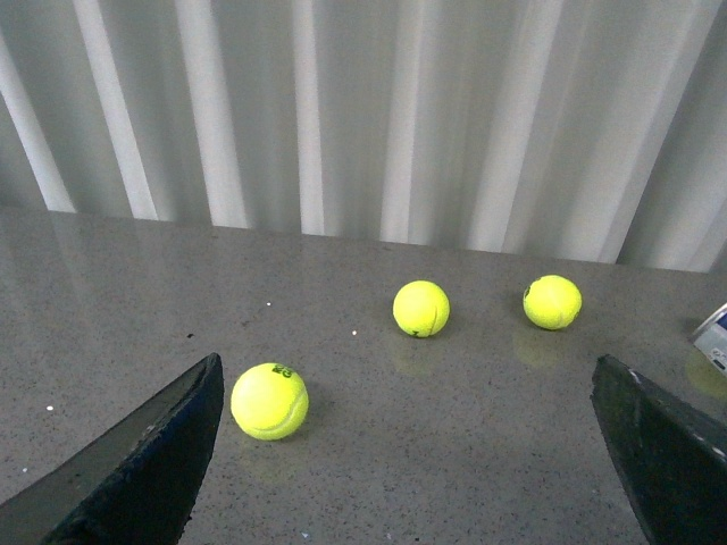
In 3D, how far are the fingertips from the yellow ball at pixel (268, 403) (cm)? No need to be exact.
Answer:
About 29 cm.
